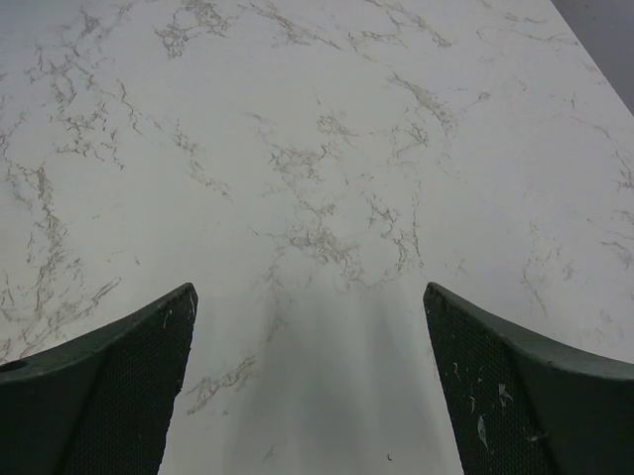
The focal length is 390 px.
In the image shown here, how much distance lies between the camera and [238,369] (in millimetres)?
195

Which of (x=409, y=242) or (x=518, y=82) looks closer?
(x=409, y=242)

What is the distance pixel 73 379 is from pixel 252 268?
15.3 centimetres

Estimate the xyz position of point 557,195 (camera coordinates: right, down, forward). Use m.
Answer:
(0.161, -0.028, 0.259)

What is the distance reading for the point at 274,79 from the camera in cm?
31.3

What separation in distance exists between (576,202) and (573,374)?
0.234 metres

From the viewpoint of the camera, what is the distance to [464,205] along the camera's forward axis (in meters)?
0.253

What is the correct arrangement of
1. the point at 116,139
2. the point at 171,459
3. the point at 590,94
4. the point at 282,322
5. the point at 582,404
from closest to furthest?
the point at 582,404
the point at 171,459
the point at 282,322
the point at 116,139
the point at 590,94

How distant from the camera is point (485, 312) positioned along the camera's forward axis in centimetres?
11.4

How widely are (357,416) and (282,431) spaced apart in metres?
0.037

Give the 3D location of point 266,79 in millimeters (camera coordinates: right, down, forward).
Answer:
(-41, -128, 313)

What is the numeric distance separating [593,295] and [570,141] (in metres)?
0.126

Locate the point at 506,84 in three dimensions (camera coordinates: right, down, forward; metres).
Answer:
(0.157, -0.126, 0.319)

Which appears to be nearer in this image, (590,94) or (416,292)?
(416,292)

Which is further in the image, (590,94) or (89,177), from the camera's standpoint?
(590,94)

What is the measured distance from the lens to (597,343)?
8.16 inches

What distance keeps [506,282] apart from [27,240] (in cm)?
28.6

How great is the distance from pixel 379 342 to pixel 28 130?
0.287 meters

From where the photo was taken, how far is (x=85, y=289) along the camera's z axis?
0.216 metres

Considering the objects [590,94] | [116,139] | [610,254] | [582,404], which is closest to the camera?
[582,404]

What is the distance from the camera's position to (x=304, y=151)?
0.274 m

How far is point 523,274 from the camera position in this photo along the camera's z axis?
0.228m

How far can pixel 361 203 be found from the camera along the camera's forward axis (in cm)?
25.1
